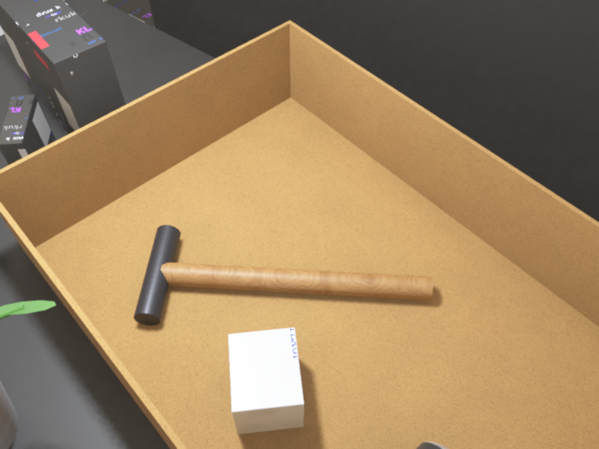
Checking: how far is the hammer at column 260, row 280 from my camera right now? (Unit: centimetres) Round it. Tell me briefly. Its depth is about 60 centimetres.
How much further away from here is pixel column 257, row 63 than pixel column 124, row 358? (Unit: centimetres) Round it. Tell me briefly. Estimated 15 centimetres.
How far is the box at column 265, row 381 located from pixel column 332, row 426? (Unit: centimetres) Round it. Tell me briefly. ~9 centimetres
Need depth of the box at column 265, row 381 from the camera. (Unit: centimetres) Round it. Tell me briefly. Close to 49 centimetres.
What's the distance from my viewpoint to pixel column 347, row 432? (Unit: centimetres) Round it. Tell me briefly. It's roughly 53 centimetres from the lens.
